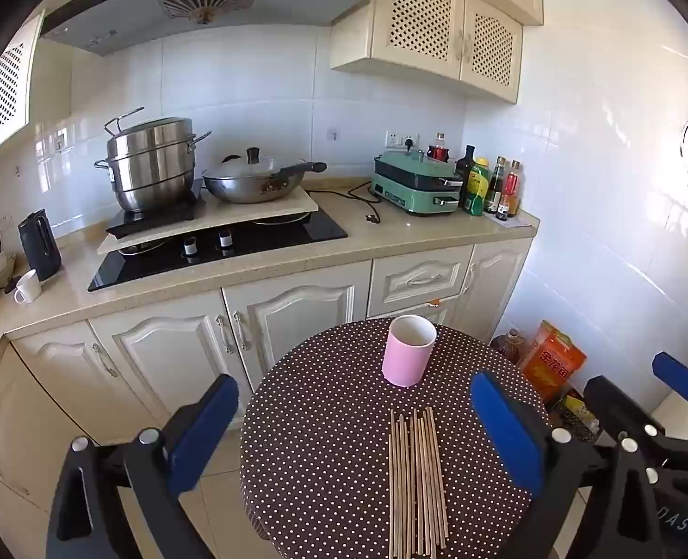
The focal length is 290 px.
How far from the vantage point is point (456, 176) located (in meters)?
0.907

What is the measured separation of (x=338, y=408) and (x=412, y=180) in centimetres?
74.8

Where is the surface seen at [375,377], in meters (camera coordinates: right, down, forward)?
(0.058, 0.181, 0.507)

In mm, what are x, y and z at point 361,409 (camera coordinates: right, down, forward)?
(28, 220, 447)

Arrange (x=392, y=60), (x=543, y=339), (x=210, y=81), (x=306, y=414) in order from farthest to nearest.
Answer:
(x=543, y=339), (x=210, y=81), (x=392, y=60), (x=306, y=414)

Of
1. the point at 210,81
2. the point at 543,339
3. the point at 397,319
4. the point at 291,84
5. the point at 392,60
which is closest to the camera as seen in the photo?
the point at 397,319

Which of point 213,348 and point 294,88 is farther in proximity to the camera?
point 294,88

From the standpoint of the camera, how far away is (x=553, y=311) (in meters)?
0.994

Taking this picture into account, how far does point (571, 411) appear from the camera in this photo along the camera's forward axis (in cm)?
77.6

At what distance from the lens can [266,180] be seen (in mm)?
685

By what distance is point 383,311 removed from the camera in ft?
2.985

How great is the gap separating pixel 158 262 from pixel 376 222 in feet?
2.088

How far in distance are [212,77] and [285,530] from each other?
126.2cm

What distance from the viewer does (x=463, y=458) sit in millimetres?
362

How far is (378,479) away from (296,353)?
0.292 m

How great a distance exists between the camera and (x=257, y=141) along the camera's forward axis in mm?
982

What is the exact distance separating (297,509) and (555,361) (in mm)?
1175

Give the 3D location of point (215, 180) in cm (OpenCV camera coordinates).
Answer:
(-35.2, -27.4, 69.1)

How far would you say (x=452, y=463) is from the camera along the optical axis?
35.5 centimetres

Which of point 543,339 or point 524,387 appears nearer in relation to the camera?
point 524,387

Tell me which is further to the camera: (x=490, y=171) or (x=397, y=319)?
(x=490, y=171)

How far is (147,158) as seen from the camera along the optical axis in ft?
1.864

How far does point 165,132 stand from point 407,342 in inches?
30.80
